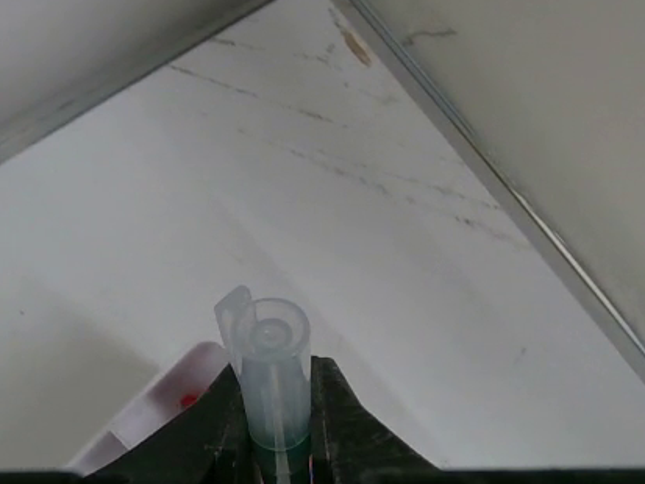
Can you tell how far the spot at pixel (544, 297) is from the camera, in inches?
about 17.0 in
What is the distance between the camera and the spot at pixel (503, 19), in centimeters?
about 40.2 cm
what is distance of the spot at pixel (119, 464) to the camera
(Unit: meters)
about 0.080 m
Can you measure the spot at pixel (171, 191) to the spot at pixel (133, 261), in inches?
about 1.9 in
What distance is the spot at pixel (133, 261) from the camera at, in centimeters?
about 35.0 cm
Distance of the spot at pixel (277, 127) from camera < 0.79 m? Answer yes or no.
yes
